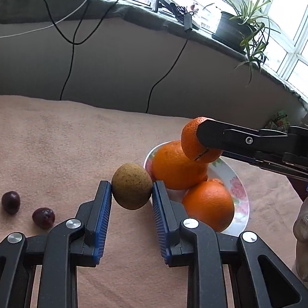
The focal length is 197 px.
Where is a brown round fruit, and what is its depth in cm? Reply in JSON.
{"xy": [131, 190], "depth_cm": 12.2}
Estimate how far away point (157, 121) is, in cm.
40.2
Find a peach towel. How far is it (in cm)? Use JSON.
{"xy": [8, 147], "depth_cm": 22.9}
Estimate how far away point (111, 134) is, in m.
0.321
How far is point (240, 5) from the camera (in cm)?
52.5
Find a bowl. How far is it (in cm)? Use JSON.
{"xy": [236, 181], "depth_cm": 28.5}
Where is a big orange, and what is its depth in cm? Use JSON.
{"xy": [175, 166], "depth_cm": 21.4}
